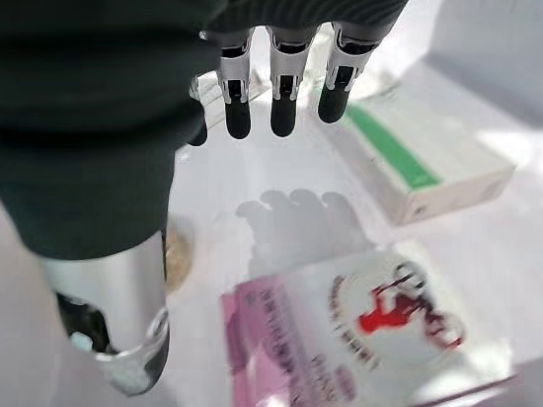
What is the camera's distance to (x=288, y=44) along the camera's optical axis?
123mm

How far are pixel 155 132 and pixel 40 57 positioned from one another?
0.71 inches

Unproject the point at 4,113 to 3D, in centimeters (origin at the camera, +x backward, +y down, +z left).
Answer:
(-4.3, -1.3, 3.9)

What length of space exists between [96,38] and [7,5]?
0.034 ft

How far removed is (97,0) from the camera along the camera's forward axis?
0.040m

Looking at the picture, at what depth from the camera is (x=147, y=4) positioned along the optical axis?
0.143 feet

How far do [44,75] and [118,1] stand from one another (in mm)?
14

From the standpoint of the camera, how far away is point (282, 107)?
0.151 m

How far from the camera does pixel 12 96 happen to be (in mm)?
42

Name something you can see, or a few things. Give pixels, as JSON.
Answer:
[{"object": "pink medicine box", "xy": [370, 349]}]

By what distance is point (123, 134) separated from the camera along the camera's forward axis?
0.050 m

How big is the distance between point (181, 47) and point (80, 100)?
0.018 meters

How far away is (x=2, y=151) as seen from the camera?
1.73 inches

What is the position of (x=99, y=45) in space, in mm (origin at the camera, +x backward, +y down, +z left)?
(-42, -22, 24)

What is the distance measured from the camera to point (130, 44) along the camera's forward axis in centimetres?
4.4
